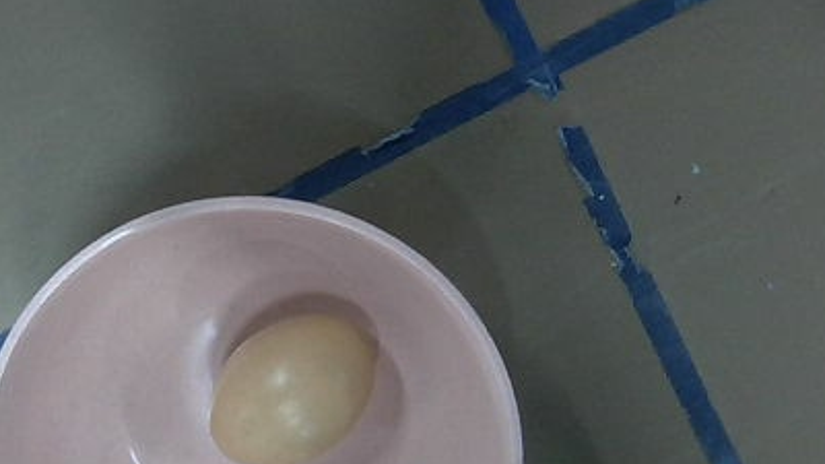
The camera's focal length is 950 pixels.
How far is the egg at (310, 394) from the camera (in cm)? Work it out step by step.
Physical size ≈ 4.7 cm
Endpoints: (219, 379), (365, 403)
Size in pixels = √((365 − 219)² + (403 − 379)²) = 148 px
Depth = focal length × physical size / size in pixels = 950 × 4.7 / 148 = 30.2 cm
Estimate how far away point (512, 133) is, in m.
0.31
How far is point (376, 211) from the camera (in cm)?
31.2
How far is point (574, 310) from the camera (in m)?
0.32
